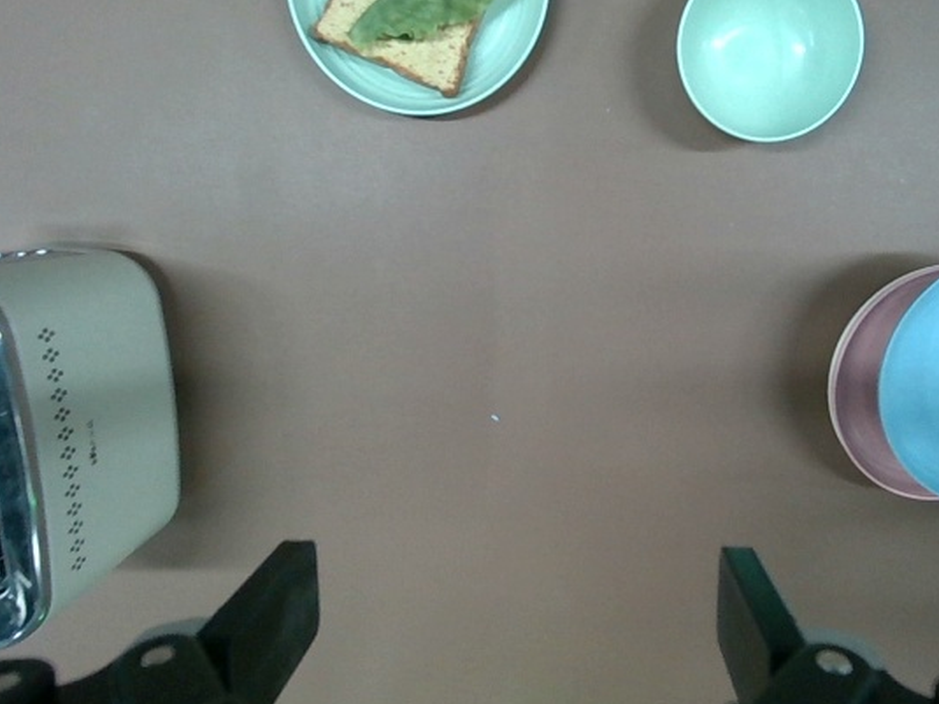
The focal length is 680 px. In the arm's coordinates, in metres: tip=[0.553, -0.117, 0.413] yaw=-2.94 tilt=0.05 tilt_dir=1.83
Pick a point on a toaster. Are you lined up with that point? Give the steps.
Toaster: at (74, 427)
Spot straight below the gripper: (548, 332)
Offset right in the picture ≈ -0.314 m
Offset up in the picture ≈ -0.038 m
Picture right, in the arm's axes = (cos(yaw), sin(yaw)) = (cos(-2.94), sin(-2.94)) = (-0.980, -0.200)
Picture up, in the arm's axes = (-sin(yaw), cos(yaw)) = (0.200, -0.980)
Move = offset right × picture right + offset up × picture up = -0.314 × (-0.980, -0.200) + (-0.038) × (0.200, -0.980) = (0.300, 0.100) m
Goal = tip + move = (0.553, -0.117) + (0.300, 0.100) = (0.853, -0.017) m
Length of the move = √(0.300² + 0.100²) = 0.316 m
Lined up (within 0.02 m)? 0.316 ≥ 0.02, so no
